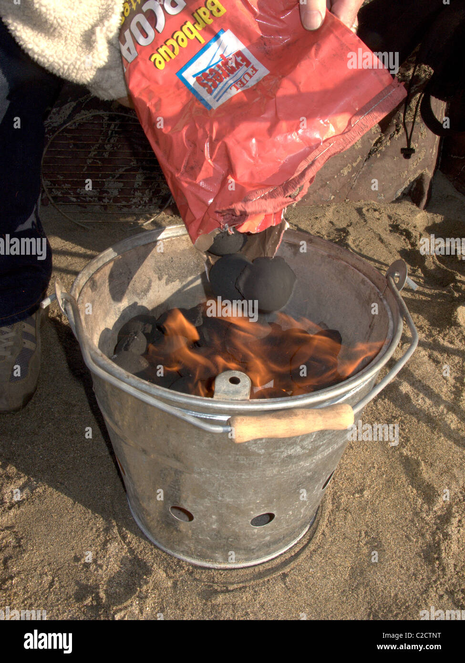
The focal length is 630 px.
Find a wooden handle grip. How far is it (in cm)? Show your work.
Location: (292, 423)
Opposite edges: (232, 429), (353, 415)
Size in the image = √((353 - 232)² + (429 - 415)²) = 122 px
True size ≈ 9.0 cm
Depth = focal length · true size / size in the image = 630 · 9.0 / 122 = 46.5 cm
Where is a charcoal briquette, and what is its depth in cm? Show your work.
Location: (267, 283)
Opposite edges: (237, 280), (293, 285)
Size in the image = √((293 - 237)² + (285 - 280)²) = 56 px
True size ≈ 5.7 cm
Depth = focal length · true size / size in the image = 630 · 5.7 / 56 = 64.1 cm
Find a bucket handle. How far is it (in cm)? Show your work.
Location: (269, 419)
Opposite edges: (91, 372), (378, 393)
Size in the image = √((378 - 91)² + (393 - 372)²) = 288 px
True size ≈ 21.4 cm
Depth = focal length · true size / size in the image = 630 · 21.4 / 288 = 46.8 cm
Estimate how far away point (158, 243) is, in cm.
67.3
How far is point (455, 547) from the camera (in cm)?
65.7
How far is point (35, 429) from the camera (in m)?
0.756
